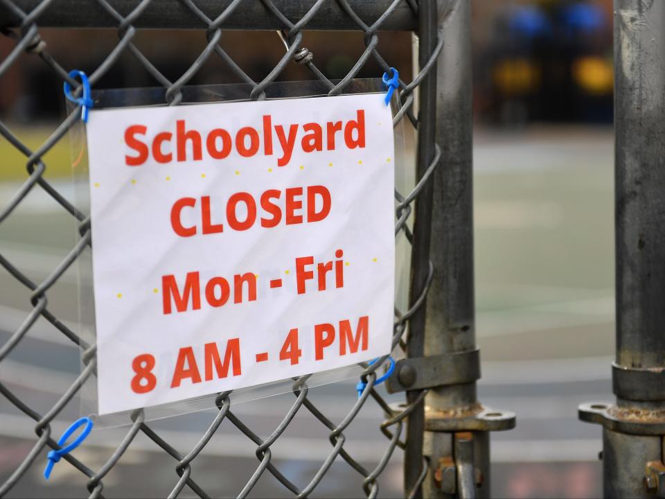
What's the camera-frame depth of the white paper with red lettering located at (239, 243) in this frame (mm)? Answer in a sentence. The distance between the lens and the white paper with red lettering located at (239, 243) is 968 mm.
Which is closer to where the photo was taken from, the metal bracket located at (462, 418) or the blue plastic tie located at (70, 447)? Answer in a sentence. Out of the metal bracket located at (462, 418) and the blue plastic tie located at (70, 447), closest to the camera is the blue plastic tie.
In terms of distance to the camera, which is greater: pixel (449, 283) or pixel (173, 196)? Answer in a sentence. Between pixel (173, 196) and pixel (449, 283), the one that lies farther from the camera is pixel (449, 283).
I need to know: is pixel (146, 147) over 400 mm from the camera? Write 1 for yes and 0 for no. 1
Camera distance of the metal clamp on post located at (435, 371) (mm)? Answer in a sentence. Seen from the camera, the metal clamp on post located at (435, 371) lies at a depth of 1131 mm.
